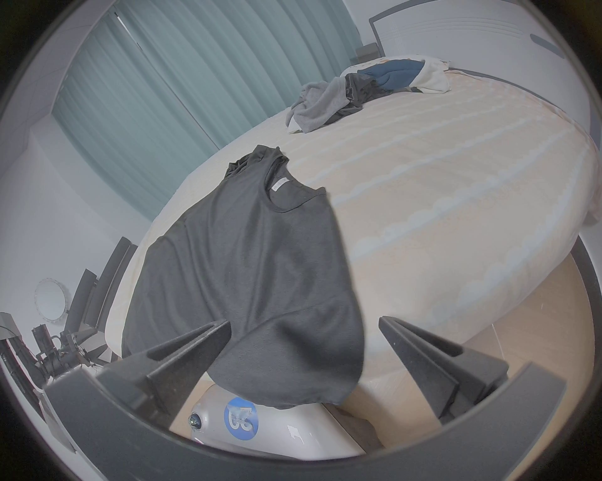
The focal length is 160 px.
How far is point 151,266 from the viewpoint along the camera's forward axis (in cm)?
36.1

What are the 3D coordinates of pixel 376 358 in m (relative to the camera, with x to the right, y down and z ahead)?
(0.056, 0.086, 0.097)

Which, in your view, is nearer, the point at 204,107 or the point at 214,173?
the point at 214,173

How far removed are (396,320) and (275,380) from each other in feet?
0.337

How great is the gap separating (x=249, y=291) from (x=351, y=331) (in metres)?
0.109

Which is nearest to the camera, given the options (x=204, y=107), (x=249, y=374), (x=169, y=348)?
(x=169, y=348)

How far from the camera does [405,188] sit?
0.154m

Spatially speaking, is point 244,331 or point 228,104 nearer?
point 244,331

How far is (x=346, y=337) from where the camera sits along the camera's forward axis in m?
0.105

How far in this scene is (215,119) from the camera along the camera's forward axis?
120.5 centimetres

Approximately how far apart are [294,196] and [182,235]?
31.9cm

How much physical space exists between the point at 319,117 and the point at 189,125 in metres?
1.626

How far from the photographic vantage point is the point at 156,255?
0.386 metres

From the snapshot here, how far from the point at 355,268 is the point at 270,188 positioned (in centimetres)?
20.8

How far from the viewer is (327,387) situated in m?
0.090

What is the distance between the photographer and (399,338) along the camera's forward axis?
6.7 centimetres

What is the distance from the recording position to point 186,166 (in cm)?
149.6

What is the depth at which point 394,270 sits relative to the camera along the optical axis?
0.386 ft

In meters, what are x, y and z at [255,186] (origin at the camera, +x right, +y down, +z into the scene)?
(-0.089, -0.108, 0.309)

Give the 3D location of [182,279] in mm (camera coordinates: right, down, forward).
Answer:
(-208, 69, 242)

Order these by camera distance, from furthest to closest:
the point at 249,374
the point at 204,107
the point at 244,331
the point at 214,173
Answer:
the point at 204,107, the point at 214,173, the point at 244,331, the point at 249,374

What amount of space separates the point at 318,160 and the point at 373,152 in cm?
9.6
